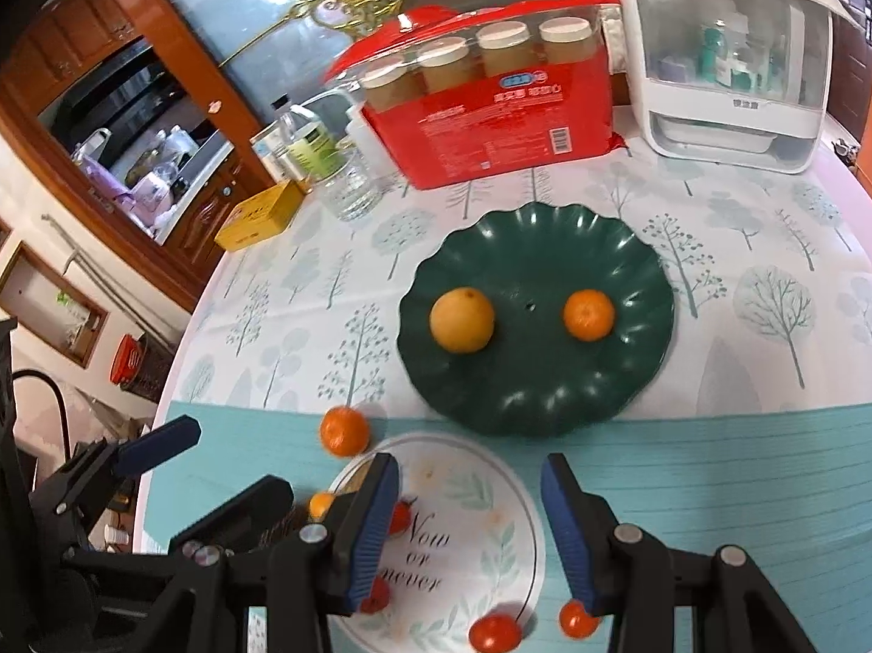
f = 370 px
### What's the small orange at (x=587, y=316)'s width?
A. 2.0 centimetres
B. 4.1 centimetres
B

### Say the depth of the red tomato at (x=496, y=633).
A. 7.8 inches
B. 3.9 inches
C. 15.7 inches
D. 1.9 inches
A

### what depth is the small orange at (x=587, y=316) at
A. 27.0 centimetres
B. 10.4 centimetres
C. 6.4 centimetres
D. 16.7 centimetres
A

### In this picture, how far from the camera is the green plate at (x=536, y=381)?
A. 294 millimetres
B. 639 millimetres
A

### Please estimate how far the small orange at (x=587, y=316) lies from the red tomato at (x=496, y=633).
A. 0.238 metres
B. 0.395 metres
A

